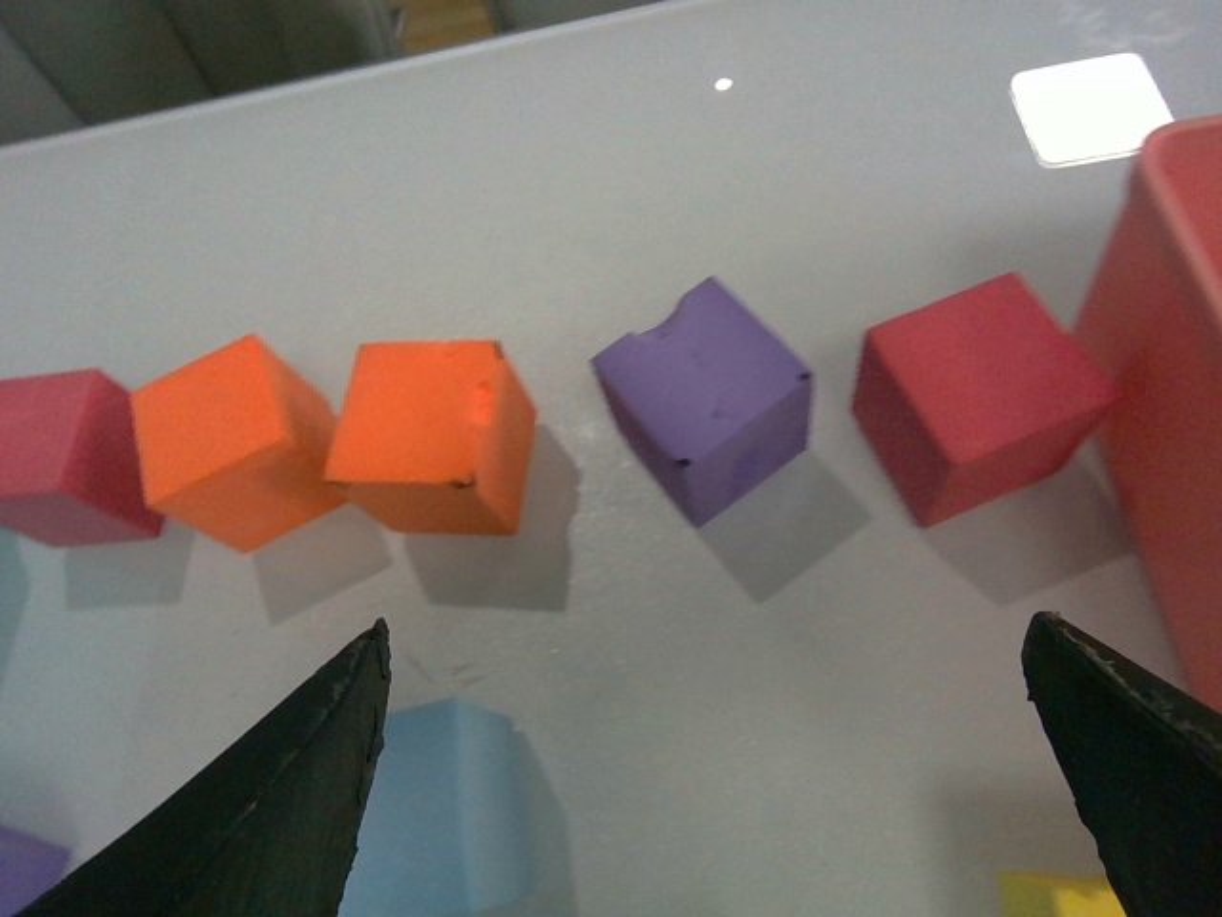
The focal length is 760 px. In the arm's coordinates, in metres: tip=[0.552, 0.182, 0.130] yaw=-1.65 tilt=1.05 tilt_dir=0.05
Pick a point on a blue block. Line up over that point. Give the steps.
Blue block: at (443, 841)
Spot straight below the gripper: (749, 797)
Gap right in the image ~ -0.086 m
Gap up in the image ~ -0.019 m
Image right, in the arm's axes = (cos(yaw), sin(yaw)) = (cos(-1.65), sin(-1.65)) = (-0.079, -0.997)
Image up, in the arm's axes = (-sin(yaw), cos(yaw)) = (0.997, -0.079)
Move = gap right * image right + gap up * image up = -0.086 * (-0.079, -0.997) + (-0.019) * (0.997, -0.079) = (-0.012, 0.087) m
New position = tip + move = (0.552, 0.182) + (-0.012, 0.087) = (0.540, 0.269) m
Length of the move = sqrt((-0.012)**2 + 0.087**2) = 0.088 m
Lined up before the move (within 0.02 m)? 0.088 >= 0.02, so no
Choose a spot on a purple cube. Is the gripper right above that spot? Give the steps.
Purple cube: at (31, 864)
Spot straight below the gripper: (749, 797)
Gap right in the image ~ -0.285 m
Gap up in the image ~ -0.026 m
Image right, in the arm's axes = (cos(yaw), sin(yaw)) = (cos(-1.65), sin(-1.65)) = (-0.079, -0.997)
Image up, in the arm's axes = (-sin(yaw), cos(yaw)) = (0.997, -0.079)
Move = gap right * image right + gap up * image up = -0.285 * (-0.079, -0.997) + (-0.026) * (0.997, -0.079) = (-0.003, 0.286) m
New position = tip + move = (0.552, 0.182) + (-0.003, 0.286) = (0.549, 0.468) m
Length of the move = sqrt((-0.003)**2 + 0.286**2) = 0.286 m
Lined up (within 0.02 m)? 0.286 >= 0.02, so no
